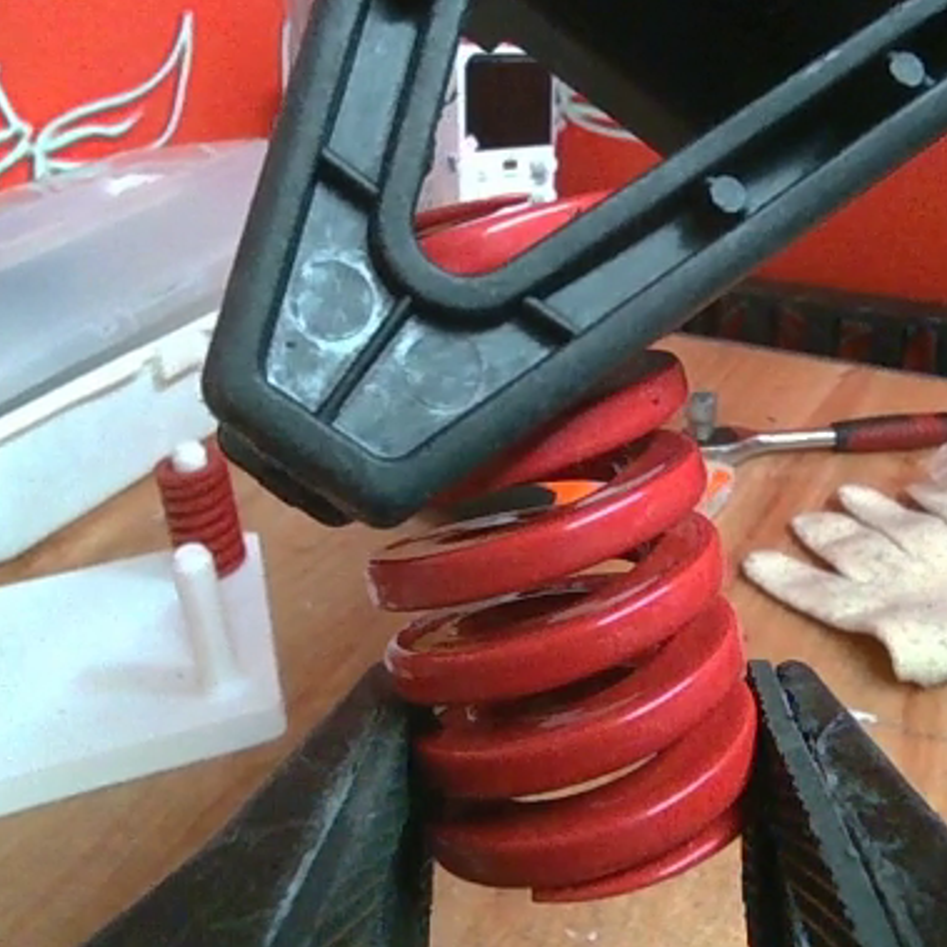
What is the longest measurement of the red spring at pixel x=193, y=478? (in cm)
5.3
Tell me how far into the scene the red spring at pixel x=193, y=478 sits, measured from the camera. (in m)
0.400
